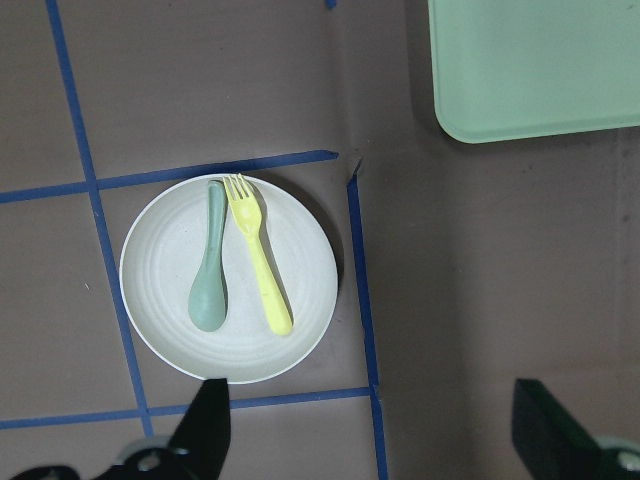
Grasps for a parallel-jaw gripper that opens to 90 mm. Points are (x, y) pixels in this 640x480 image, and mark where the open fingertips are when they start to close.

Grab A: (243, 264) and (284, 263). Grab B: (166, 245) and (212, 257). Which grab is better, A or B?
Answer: A

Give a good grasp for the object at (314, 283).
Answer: [[188, 255], [234, 264]]

